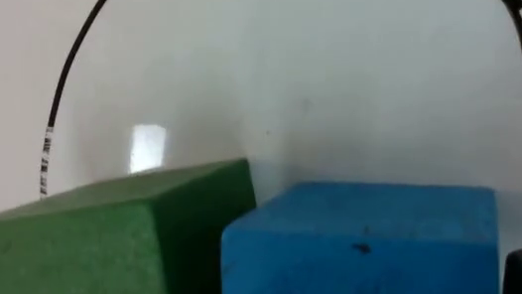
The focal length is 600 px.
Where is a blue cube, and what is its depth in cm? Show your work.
Position in the image: (338, 266)
Endpoints: (221, 267), (497, 267)
Size in pixels = 497 - 221 = 276 px
Real size ≈ 5.0 cm
Distance = focal length * real size / size in pixels = 600 * 5.0 / 276 = 10.9 cm
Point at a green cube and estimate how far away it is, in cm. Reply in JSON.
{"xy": [111, 262], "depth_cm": 12.1}
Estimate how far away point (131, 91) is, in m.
0.178
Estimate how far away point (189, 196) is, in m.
0.133
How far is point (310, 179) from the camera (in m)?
0.165
